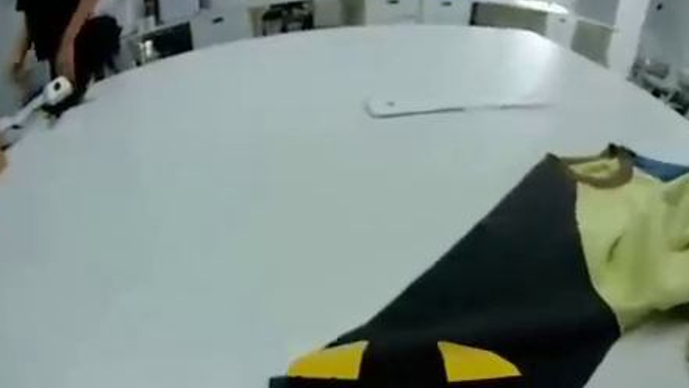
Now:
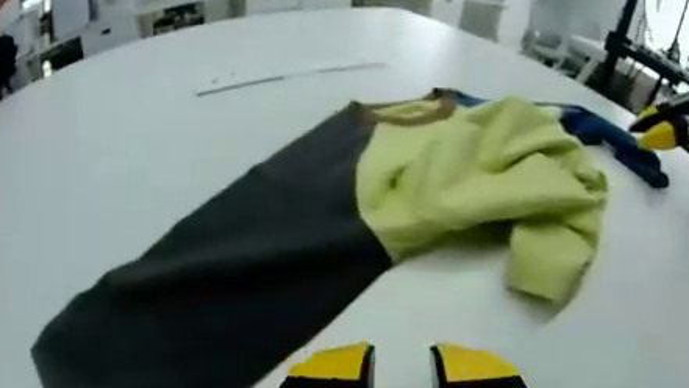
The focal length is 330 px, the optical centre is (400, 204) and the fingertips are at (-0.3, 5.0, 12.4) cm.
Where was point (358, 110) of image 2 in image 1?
[557, 164]
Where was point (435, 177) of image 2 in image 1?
[657, 261]
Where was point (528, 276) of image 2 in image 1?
out of view
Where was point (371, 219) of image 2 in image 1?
[605, 295]
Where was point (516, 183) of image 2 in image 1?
out of view
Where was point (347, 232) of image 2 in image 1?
[594, 309]
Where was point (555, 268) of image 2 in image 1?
out of view
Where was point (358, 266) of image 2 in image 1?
[600, 343]
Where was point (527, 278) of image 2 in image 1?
out of view
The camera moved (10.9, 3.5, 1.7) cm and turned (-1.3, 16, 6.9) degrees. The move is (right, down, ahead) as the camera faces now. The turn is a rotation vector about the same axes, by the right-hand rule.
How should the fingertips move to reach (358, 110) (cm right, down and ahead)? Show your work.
Match in image 1: (557, 164)
Lens distortion: too large to triangulate
Depth ≈ 33.4 cm
Right of the camera ≈ -4.4 cm
Down from the camera ≈ -9.9 cm
Offset = (right, down, depth) - fingertips = (-4.4, -9.9, 33.4) - (-0.3, 5.0, 12.4) = (-4.1, -14.9, 21.0) cm
Between the fingers? no
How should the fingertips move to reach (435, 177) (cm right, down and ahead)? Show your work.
Match in image 1: (657, 261)
Lens distortion: too large to triangulate
Depth ≈ 21.9 cm
Right of the camera = (x - centre x) × depth / focal length = (435 - 400) × 21.9 / 330 = 2.3 cm
Down from the camera = (y - centre y) × depth / focal length = (177 - 204) × 21.9 / 330 = -1.8 cm
Offset = (right, down, depth) - fingertips = (2.3, -1.8, 21.9) - (-0.3, 5.0, 12.4) = (2.6, -6.8, 9.5) cm
Between the fingers? no
